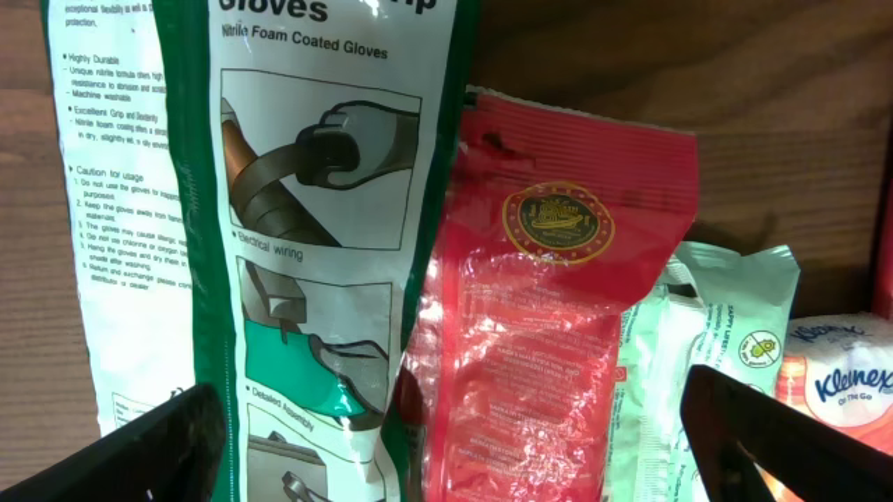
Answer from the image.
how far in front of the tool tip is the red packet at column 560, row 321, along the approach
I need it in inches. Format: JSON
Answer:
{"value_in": 1.3}
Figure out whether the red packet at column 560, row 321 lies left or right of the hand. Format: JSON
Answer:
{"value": "right"}
